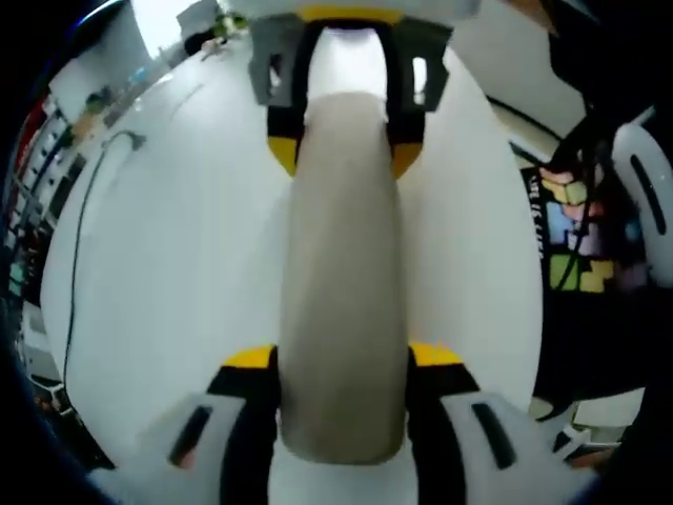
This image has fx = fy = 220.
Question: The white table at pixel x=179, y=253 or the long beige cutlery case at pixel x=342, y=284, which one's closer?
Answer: long beige cutlery case

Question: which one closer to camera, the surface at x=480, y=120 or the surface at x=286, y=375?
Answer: surface at x=286, y=375

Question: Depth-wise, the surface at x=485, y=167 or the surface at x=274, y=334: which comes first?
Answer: surface at x=274, y=334

